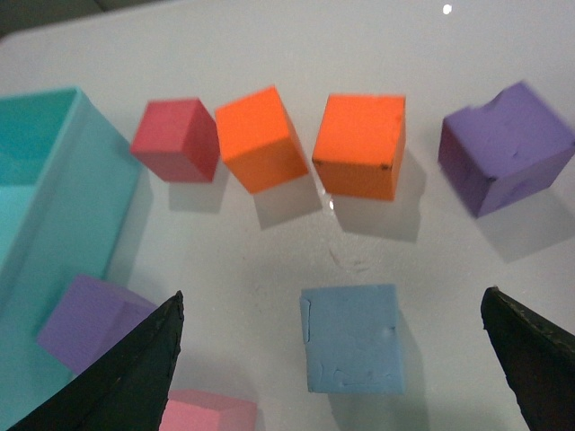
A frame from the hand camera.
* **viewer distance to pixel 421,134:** 32 cm.
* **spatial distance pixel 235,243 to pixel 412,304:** 16 cm.
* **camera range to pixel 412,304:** 27 cm.
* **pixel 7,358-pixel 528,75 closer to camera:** Pixel 7,358.
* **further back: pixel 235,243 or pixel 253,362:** Pixel 235,243.
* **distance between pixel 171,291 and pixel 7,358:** 13 cm.
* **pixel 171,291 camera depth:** 34 cm.
